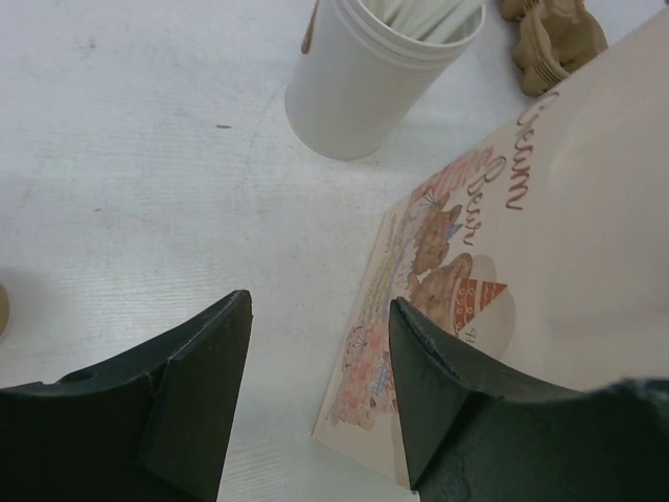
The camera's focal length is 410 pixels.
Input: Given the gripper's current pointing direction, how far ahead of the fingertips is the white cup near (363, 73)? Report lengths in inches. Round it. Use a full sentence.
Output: The forward offset of the white cup near (363, 73) from the gripper's fingertips along the gripper's axis is 8 inches.
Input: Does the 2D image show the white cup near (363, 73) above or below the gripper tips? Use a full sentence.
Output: The white cup near (363, 73) appears above the gripper tips in the 2D image.
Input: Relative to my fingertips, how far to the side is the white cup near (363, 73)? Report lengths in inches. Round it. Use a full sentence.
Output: The horizontal offset in the image from the tool tip to the white cup near (363, 73) is 1 inch right.
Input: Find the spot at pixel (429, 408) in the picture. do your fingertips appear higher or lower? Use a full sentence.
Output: The fingertips are higher in the picture.
